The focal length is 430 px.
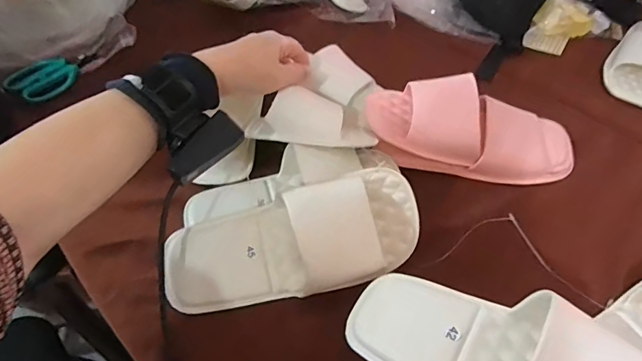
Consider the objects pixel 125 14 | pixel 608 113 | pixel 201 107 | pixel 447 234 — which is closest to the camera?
pixel 201 107

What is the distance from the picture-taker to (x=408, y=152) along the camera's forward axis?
0.493m

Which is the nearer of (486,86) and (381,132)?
(381,132)

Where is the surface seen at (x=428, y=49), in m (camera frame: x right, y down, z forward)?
(0.169, -0.207, 0.682)

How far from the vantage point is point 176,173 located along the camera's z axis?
358 mm

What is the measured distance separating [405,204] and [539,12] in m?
0.522

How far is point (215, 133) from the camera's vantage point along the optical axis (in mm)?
373

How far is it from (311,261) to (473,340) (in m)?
0.137

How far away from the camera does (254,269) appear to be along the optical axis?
39.6 cm

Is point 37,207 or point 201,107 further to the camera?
point 201,107

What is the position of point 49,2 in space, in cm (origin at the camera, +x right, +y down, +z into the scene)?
(-43.9, -28.8, 69.9)

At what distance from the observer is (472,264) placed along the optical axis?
42.9 cm

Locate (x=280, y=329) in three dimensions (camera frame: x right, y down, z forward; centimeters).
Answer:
(-3.6, 13.5, 39.1)

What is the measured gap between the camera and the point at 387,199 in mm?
405

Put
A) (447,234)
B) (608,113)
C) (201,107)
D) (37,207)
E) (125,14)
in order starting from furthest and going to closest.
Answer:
(125,14)
(608,113)
(447,234)
(201,107)
(37,207)

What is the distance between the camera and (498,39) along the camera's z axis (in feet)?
2.289

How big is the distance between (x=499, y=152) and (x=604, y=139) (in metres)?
0.192

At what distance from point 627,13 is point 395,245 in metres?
0.659

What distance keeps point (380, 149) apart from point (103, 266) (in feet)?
1.014

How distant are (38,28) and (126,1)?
0.166 meters

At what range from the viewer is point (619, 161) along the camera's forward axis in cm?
54.1

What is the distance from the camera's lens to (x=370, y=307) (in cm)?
35.6

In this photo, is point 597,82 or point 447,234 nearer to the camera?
point 447,234
